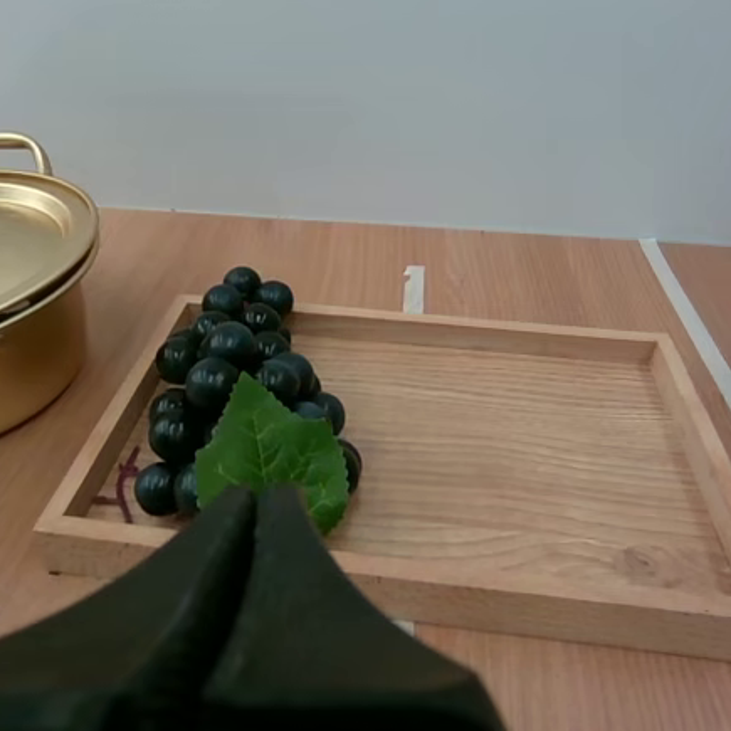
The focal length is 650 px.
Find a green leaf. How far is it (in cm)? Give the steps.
Pixel: (266, 446)
Endpoints: (214, 434), (345, 506)
Apparent size = √((345 − 214)² + (506 − 434)²) = 149 px
Physical size ≈ 5.2 cm
Depth = focal length × physical size / apparent size = 650 × 5.2 / 149 = 22.7 cm
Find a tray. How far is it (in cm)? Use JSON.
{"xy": [550, 491], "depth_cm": 26.8}
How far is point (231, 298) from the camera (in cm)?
31.5
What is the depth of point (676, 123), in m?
0.416
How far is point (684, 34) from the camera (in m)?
0.386
